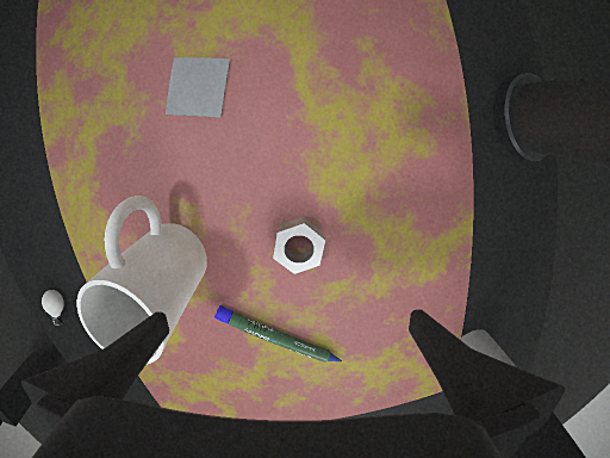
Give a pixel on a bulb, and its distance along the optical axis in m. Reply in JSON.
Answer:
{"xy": [54, 305], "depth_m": 0.230}

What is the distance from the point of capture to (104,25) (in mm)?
167

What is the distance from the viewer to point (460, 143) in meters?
0.223

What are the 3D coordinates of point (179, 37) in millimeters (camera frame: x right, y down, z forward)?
(-105, -160, 182)

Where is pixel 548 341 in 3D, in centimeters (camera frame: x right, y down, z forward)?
(177.2, 81.9, 139.6)

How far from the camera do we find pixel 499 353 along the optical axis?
0.249 meters

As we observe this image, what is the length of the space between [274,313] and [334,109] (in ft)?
0.636

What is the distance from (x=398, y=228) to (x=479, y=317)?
17.6 centimetres

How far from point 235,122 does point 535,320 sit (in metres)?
0.465

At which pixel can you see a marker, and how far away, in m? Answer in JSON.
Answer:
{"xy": [273, 335], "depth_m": 0.261}

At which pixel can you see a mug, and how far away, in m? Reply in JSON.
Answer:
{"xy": [142, 276], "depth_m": 0.151}

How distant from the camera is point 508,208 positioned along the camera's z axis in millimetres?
246

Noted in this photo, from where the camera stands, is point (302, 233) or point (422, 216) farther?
point (422, 216)

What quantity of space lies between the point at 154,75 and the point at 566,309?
7.723 ft

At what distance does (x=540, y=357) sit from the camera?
1443 mm

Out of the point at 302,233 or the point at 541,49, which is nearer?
the point at 302,233

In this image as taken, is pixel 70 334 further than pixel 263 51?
Yes

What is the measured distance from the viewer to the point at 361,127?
21.6 centimetres

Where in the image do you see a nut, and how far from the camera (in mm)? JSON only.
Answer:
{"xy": [299, 258], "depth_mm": 238}

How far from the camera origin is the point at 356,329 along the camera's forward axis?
11.01 inches

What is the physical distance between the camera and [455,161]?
0.749 ft

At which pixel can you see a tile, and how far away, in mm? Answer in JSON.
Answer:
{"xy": [198, 86], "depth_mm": 195}
